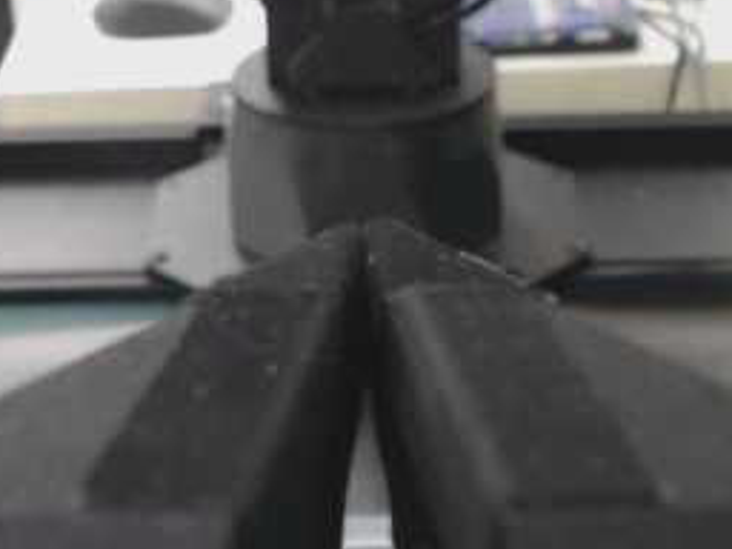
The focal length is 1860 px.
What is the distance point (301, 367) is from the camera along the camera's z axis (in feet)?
0.370

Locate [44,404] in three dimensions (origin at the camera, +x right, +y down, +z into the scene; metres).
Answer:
(-0.018, 0.007, 0.103)

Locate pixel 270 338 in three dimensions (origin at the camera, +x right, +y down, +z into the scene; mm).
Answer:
(-6, 4, 118)

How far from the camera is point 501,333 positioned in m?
0.118

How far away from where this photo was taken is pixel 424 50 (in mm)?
699

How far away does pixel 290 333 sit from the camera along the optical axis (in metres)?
0.120

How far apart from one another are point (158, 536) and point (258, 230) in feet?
2.156

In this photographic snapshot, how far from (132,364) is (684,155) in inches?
31.45

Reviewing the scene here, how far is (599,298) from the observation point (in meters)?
0.771

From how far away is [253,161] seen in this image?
0.726 meters

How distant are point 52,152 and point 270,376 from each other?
32.55 inches

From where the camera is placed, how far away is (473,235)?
2.438 ft

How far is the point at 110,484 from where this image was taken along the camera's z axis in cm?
9.0

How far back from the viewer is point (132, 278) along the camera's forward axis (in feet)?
2.597

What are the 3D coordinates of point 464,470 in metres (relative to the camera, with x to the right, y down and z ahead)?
(0.005, 0.010, 0.095)

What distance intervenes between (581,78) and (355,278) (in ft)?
3.264
